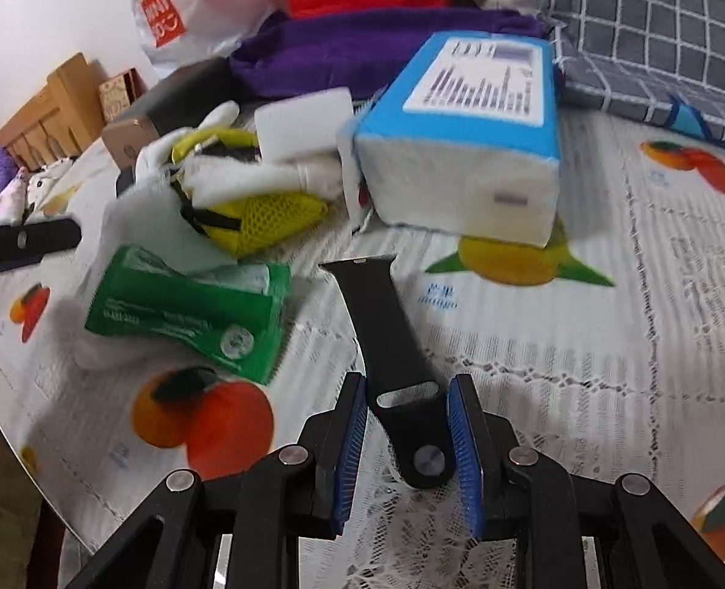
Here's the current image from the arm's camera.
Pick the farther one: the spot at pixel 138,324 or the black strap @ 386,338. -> The spot at pixel 138,324.
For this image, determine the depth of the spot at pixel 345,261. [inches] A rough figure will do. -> 7 inches.
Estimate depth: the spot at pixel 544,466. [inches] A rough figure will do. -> 3 inches.
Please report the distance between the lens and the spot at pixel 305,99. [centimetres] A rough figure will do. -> 18 centimetres.
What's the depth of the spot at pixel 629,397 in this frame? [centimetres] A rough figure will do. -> 11 centimetres.
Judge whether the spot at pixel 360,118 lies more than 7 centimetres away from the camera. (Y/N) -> Y.
